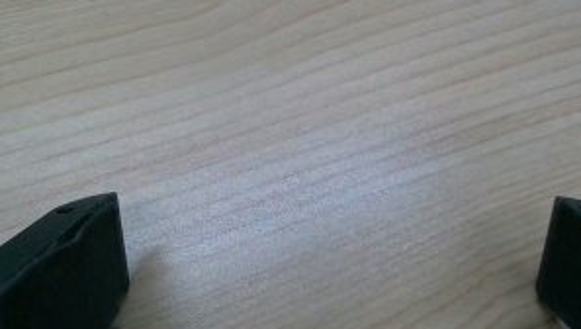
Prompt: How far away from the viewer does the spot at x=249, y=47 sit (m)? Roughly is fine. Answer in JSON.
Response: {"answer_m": 0.13}

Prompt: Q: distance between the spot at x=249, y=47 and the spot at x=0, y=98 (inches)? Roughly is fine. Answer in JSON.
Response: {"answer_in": 3}

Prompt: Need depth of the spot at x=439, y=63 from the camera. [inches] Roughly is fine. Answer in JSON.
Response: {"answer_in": 5}

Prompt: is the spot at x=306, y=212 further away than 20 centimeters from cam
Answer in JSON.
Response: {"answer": false}

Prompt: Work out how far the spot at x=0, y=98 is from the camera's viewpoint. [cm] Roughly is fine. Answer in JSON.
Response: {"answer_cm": 12}

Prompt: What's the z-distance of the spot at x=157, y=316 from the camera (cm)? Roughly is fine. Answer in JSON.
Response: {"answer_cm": 10}

